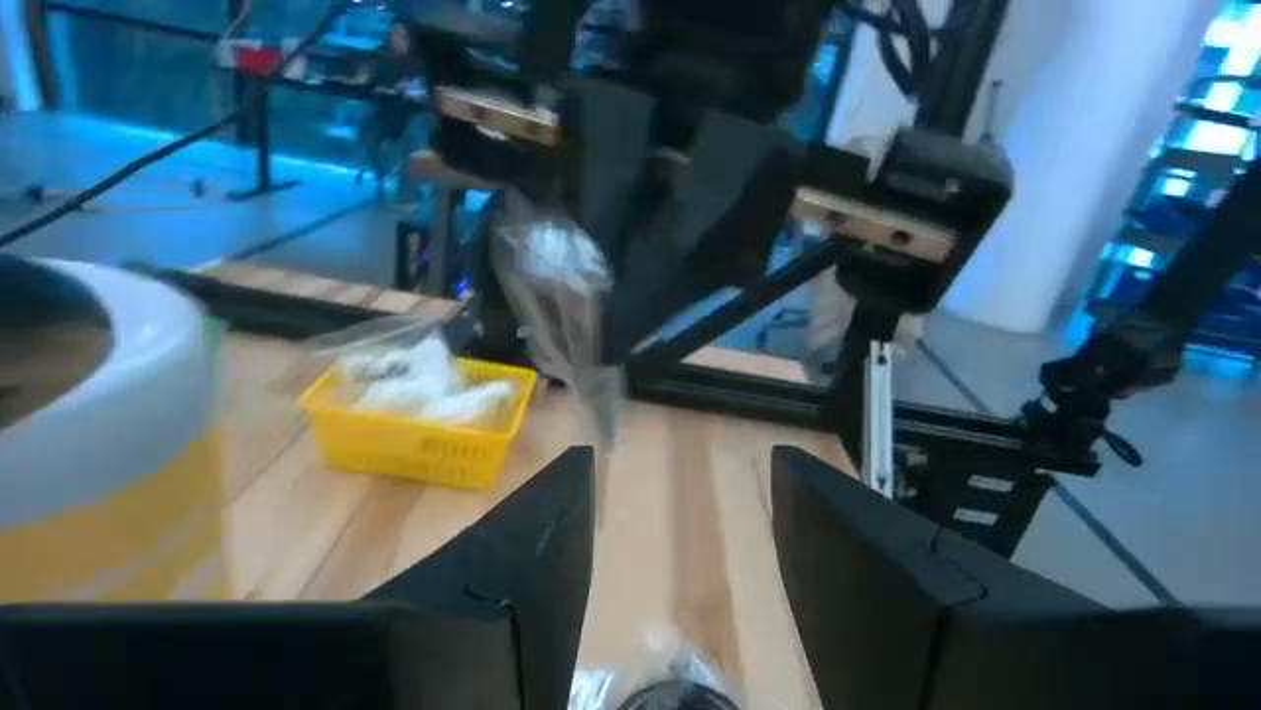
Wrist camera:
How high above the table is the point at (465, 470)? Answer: It's 2.1 cm up.
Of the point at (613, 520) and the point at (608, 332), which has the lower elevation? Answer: It's the point at (613, 520).
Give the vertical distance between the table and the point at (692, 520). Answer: Its height is 0.0 cm.
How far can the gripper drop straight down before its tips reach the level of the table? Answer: The tips are 24.0 cm up.
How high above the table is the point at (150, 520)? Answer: It's 17.7 cm up.
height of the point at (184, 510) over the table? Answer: Its height is 17.2 cm.
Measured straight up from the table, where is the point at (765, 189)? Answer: It's 27.6 cm up.
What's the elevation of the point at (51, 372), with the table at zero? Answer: It's 21.9 cm up.
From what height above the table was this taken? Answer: It's 30.1 cm up.
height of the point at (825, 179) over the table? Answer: Its height is 28.0 cm.
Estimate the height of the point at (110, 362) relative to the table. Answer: It's 21.9 cm up.
